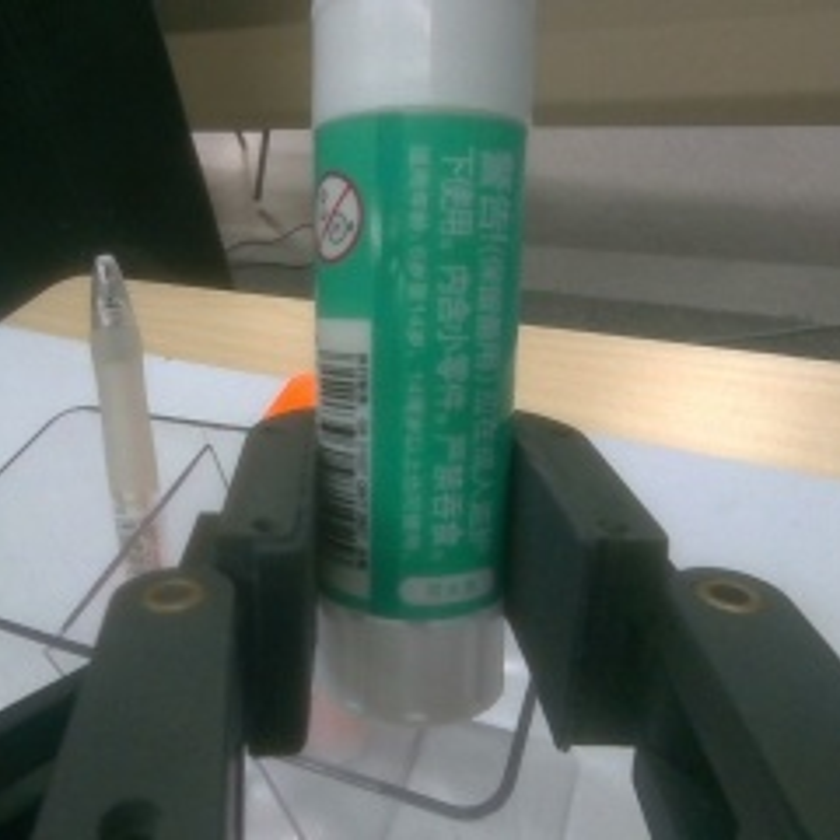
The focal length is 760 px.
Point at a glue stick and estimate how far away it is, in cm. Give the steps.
Pixel: (418, 316)
Opposite edges: (316, 362), (512, 362)
Size in pixels = 512 − 316 = 196 px
Actual size ≈ 2.0 cm
Depth = focal length × actual size ÷ size in pixels = 760 × 2.0 ÷ 196 = 7.8 cm
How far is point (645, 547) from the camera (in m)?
0.063
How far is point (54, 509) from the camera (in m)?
0.188
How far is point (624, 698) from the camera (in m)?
0.068
